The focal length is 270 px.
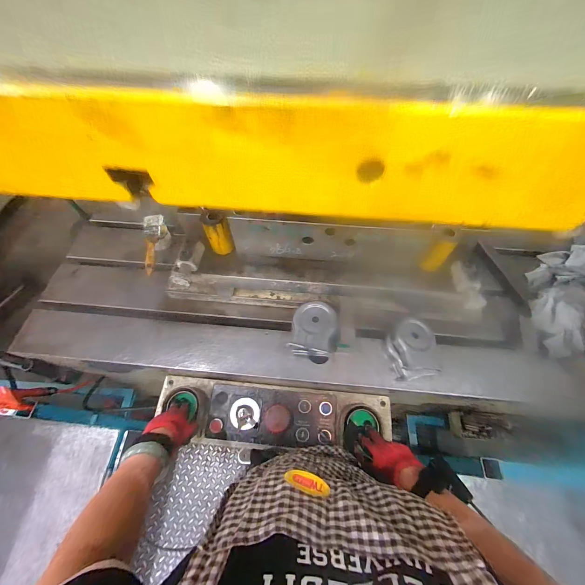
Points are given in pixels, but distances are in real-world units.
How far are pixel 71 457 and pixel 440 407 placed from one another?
49.27 inches

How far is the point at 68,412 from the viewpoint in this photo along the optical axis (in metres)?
0.740

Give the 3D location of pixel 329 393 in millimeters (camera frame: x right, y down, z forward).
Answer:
(91, 248, 656)

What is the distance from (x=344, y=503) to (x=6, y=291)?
2.525 meters

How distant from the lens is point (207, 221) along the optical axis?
1.807ft

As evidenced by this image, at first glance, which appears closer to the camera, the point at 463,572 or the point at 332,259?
the point at 463,572

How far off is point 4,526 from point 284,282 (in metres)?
1.103

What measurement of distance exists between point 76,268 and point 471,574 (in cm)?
96.7

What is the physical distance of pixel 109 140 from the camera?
0.713 ft

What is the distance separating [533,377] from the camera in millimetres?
652

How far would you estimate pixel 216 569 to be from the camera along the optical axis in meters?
0.196

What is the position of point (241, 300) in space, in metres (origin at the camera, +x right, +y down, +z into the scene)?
(-0.131, 0.021, 0.698)

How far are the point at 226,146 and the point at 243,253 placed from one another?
38.1cm

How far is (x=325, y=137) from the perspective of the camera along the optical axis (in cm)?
20.5

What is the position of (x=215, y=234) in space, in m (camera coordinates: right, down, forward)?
(-0.164, -0.125, 0.575)

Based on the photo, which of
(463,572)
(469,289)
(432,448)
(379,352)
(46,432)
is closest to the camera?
(463,572)

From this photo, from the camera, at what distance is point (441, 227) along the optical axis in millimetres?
551

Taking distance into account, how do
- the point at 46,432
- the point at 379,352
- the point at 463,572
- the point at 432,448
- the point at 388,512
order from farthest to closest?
the point at 432,448 > the point at 46,432 > the point at 379,352 > the point at 388,512 > the point at 463,572

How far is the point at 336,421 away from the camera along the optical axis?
0.632m

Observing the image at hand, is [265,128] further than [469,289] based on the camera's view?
No

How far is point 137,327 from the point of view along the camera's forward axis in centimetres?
66.8

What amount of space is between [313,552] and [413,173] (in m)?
0.315

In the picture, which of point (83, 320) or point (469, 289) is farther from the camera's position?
point (83, 320)
